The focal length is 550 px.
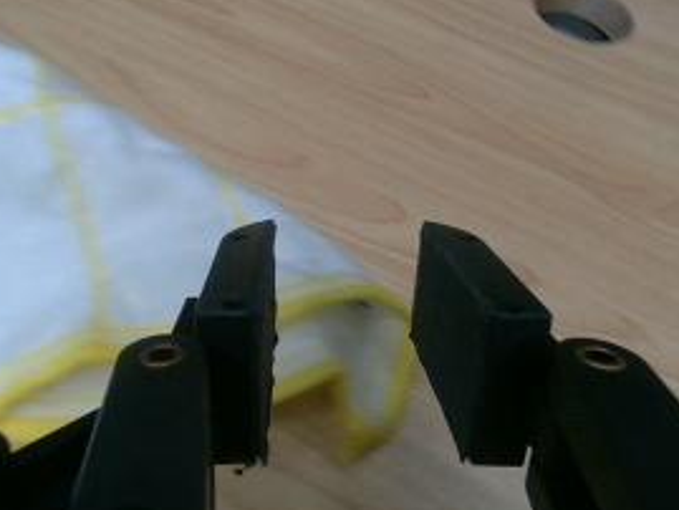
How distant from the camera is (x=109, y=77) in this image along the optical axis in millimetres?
219

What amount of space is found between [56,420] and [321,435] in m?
0.073

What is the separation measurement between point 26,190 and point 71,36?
108 mm

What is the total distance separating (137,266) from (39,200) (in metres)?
0.037

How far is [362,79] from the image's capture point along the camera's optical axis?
236mm

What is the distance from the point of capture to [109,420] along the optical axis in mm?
55

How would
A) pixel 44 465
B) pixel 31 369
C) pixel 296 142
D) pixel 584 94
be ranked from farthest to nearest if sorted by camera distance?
pixel 584 94 → pixel 296 142 → pixel 31 369 → pixel 44 465

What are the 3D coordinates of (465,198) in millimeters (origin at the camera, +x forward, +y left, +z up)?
(209, -47, 21)

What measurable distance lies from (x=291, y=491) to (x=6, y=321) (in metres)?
0.091

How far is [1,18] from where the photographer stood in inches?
9.03

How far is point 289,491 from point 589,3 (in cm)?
28.4

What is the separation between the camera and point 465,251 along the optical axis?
0.088 meters

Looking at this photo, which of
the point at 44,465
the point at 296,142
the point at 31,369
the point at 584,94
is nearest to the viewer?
the point at 44,465

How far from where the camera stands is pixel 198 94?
22.0cm

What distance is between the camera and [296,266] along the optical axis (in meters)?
0.134

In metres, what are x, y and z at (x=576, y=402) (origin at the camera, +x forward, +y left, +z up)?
(0.064, -0.026, -0.016)

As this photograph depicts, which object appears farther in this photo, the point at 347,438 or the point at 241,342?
the point at 347,438

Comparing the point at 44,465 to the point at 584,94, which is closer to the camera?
the point at 44,465

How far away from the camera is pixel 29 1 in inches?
9.36

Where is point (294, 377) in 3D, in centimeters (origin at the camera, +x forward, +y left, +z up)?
(14.7, 1.2, -3.3)

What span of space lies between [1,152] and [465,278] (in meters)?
0.147

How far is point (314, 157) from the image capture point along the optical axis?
210 millimetres

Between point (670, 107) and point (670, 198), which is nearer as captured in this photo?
point (670, 198)
